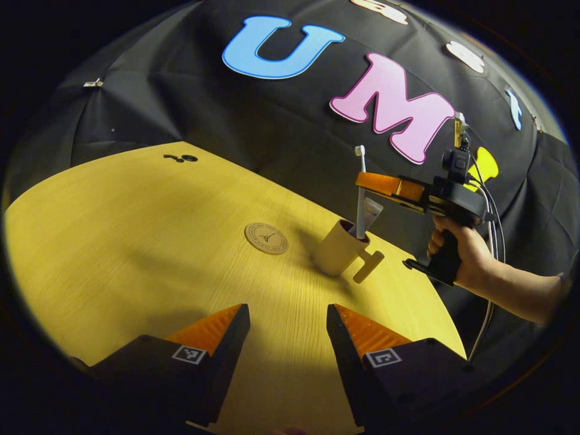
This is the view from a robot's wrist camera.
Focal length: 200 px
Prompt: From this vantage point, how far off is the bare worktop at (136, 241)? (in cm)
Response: 20.0

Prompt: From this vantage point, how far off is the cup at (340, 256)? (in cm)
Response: 33.7

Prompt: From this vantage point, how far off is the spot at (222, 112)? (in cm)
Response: 50.8

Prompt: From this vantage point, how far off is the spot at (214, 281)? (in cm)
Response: 22.2

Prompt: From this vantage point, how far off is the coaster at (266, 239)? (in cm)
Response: 36.0

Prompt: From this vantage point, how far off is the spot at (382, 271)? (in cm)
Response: 47.5

